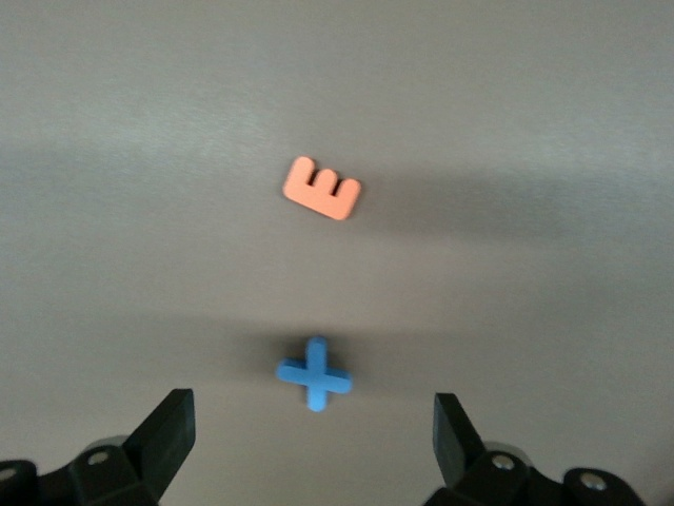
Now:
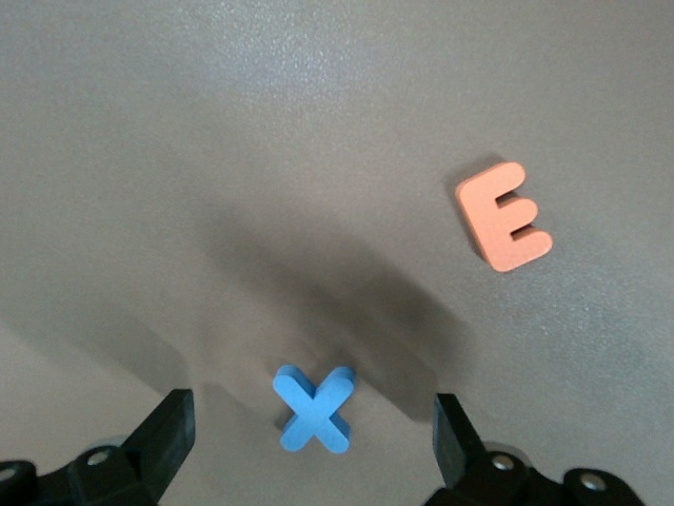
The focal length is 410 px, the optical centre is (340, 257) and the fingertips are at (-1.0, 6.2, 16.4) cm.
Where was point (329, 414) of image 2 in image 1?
[324, 371]
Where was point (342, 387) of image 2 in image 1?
[319, 349]
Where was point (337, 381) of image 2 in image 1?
[313, 347]
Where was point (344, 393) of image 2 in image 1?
[323, 352]
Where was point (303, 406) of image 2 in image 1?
[305, 377]
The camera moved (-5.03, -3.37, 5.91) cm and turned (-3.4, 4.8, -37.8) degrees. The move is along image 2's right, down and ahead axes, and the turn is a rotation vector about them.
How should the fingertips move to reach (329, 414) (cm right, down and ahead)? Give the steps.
Same point in image 1: (324, 371)
Lens distortion: small
Corrected for the turn = (324, 371) rotated by (3.4, -4.8, 37.8) degrees = (233, 304)
Disparity in y = 304 - 414 = -110 px
Pixels from centre = 304 - 257 = 47 px
Depth = (focal length * move down - pixels from centre * move ahead) / disparity = (410 * (-3.37) - 47 * 5.91) / (-110) = (-1381.7 - 277.77) / (-110) = -1659.47 / (-110) = 15.1 cm
Right of the camera = (x - centre x) * depth / focal length = (329 - 340) * 15.1 / 410 = -0.4 cm
Down from the camera = (y - centre y) * depth / focal length = (414 - 257) * 15.1 / 410 = 5.8 cm
From the fingertips = (right, down, depth) - fingertips = (-0.4, 5.8, 15.1) - (-1.0, 6.2, 16.4) = (0.6, -0.4, -1.3) cm
If I closed now, would that point be between the fingertips? yes
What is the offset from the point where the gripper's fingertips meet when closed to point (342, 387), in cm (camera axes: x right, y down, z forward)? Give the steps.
Same point in image 1: (319, 349)
Lens distortion: small
Corrected for the turn = (319, 349) rotated by (3.4, -4.8, 37.8) degrees = (242, 283)
Disparity in y = 283 - 387 = -104 px
Pixels from centre = 283 - 257 = 26 px
Depth = (focal length * move down - pixels from centre * move ahead) / disparity = (410 * (-3.37) - 26 * 5.91) / (-104) = (-1381.7 - 153.66) / (-104) = -1535.36 / (-104) = 14.8 cm
Right of the camera = (x - centre x) * depth / focal length = (342 - 340) * 14.8 / 410 = 0.1 cm
Down from the camera = (y - centre y) * depth / focal length = (387 - 257) * 14.8 / 410 = 4.7 cm
From the fingertips = (right, down, depth) - fingertips = (0.1, 4.7, 14.8) - (-1.0, 6.2, 16.4) = (1.1, -1.5, -1.6) cm
If I closed now, would that point be between the fingertips? maybe
